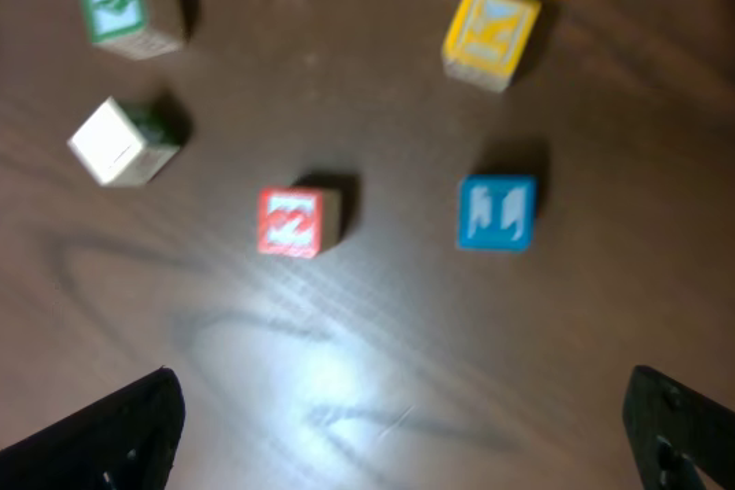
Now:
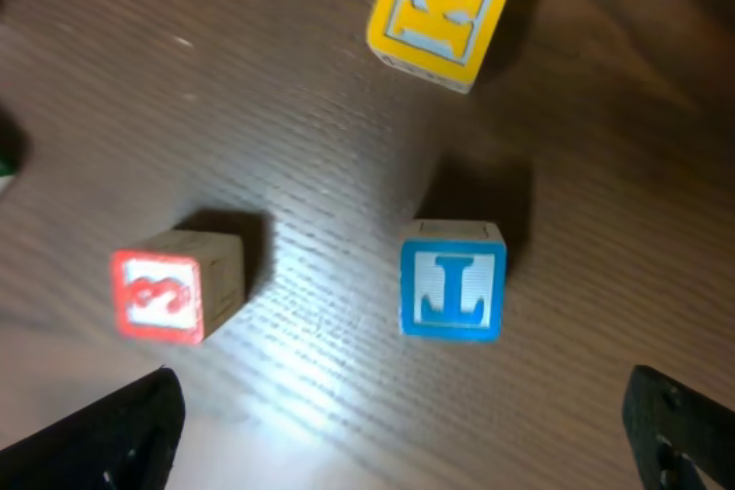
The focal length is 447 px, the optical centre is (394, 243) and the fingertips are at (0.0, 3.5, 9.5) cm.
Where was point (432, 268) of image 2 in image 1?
[482, 198]
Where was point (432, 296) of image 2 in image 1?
[481, 217]
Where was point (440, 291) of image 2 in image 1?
[487, 214]
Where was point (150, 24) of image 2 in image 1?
[290, 46]
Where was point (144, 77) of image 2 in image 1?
[282, 83]
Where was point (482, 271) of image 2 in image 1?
[517, 199]
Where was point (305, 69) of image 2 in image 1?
[393, 79]
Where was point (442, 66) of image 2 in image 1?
[491, 66]
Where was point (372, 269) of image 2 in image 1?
[435, 214]
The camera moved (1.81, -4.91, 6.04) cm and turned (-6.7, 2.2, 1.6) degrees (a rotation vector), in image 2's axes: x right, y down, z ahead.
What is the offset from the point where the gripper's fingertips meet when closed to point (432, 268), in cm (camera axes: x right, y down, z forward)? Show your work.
Same point in image 1: (482, 198)
Lens distortion: small
Without the rotation = (482, 198) rotated by (6.7, -2.2, -1.6) degrees = (464, 143)
Parallax in y = 143 - 268 = -125 px
Pixels from centre = 143 - 243 = -100 px
Depth = (focal length * move down - pixels from centre * move ahead) / parallax = (447 * (-4.91) - (-100) * 6.04) / (-125) = (-2194.77 - (-604)) / (-125) = -1590.77 / (-125) = 12.7 cm
Right of the camera = (x - centre x) * depth / focal length = (432 - 394) * 12.7 / 447 = 1.1 cm
Down from the camera = (y - centre y) * depth / focal length = (268 - 243) * 12.7 / 447 = 0.7 cm
Offset = (right, down, depth) - fingertips = (1.1, 0.7, 12.7) - (0.0, 3.5, 9.5) = (1.1, -2.8, 3.2) cm
Between the fingers? no
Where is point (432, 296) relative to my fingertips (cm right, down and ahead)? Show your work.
Same point in image 1: (481, 217)
Lens distortion: small
Without the rotation = (481, 217) rotated by (6.7, -2.2, -1.6) degrees = (463, 162)
Parallax in y = 162 - 296 = -134 px
Pixels from centre = 162 - 243 = -81 px
Depth = (focal length * move down - pixels from centre * move ahead) / parallax = (447 * (-4.91) - (-81) * 6.04) / (-134) = (-2194.77 - (-489.24)) / (-134) = -1705.53 / (-134) = 12.7 cm
Right of the camera = (x - centre x) * depth / focal length = (432 - 394) * 12.7 / 447 = 1.1 cm
Down from the camera = (y - centre y) * depth / focal length = (296 - 243) * 12.7 / 447 = 1.5 cm
Offset = (right, down, depth) - fingertips = (1.1, 1.5, 12.7) - (0.0, 3.5, 9.5) = (1.1, -2.0, 3.2) cm
Between the fingers? no
